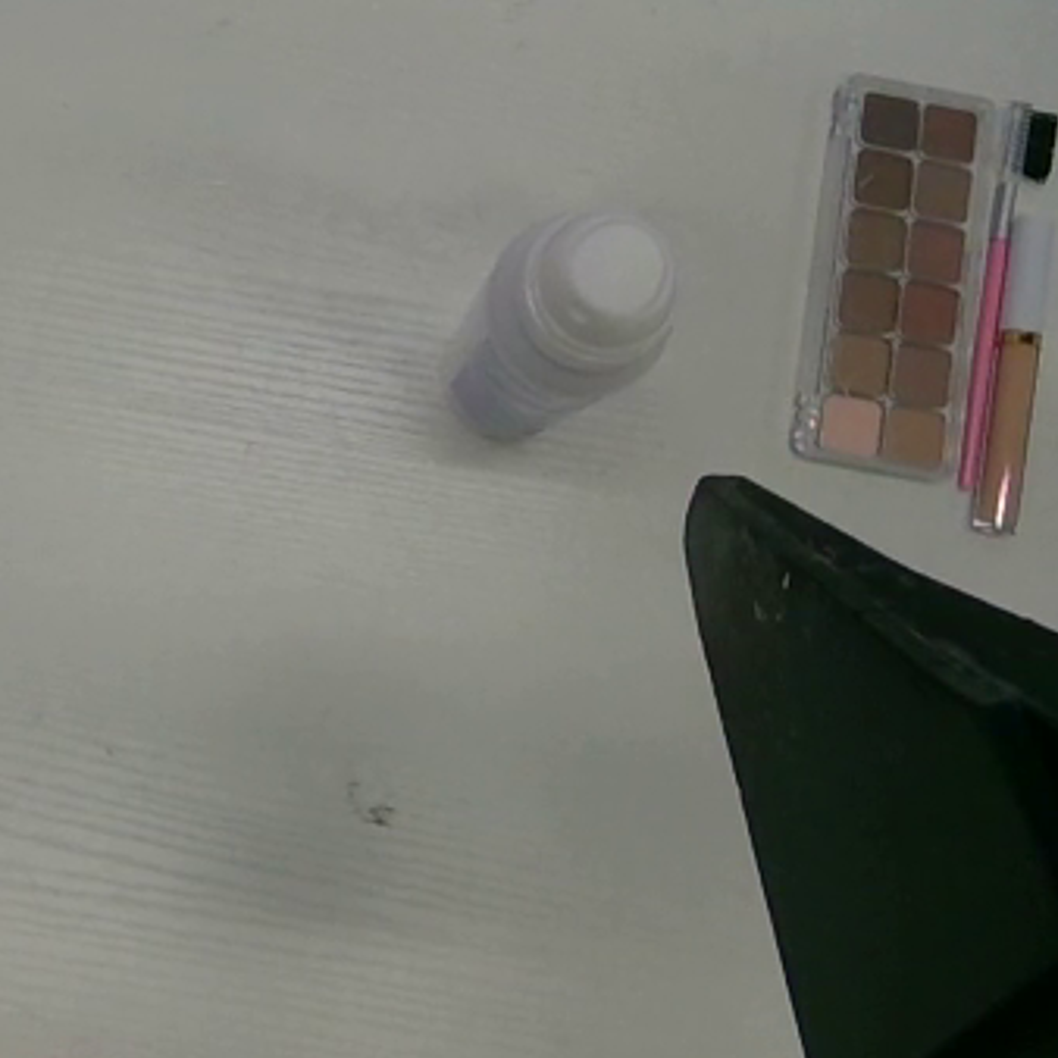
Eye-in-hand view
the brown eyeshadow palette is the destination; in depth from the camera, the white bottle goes farther
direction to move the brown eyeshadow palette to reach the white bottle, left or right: left
